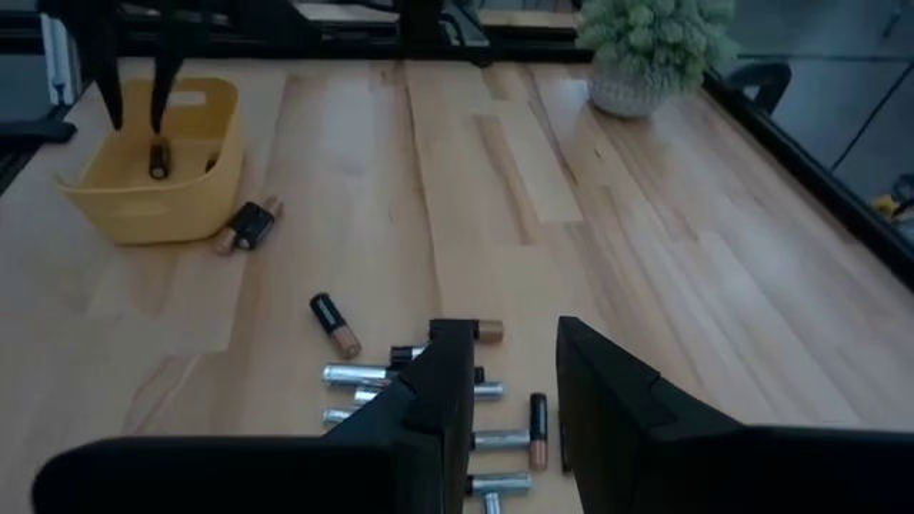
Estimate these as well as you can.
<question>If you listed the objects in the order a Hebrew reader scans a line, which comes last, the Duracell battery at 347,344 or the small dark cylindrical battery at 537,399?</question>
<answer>the Duracell battery</answer>
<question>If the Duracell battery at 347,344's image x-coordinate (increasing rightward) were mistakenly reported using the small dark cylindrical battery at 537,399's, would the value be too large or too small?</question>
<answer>too large</answer>
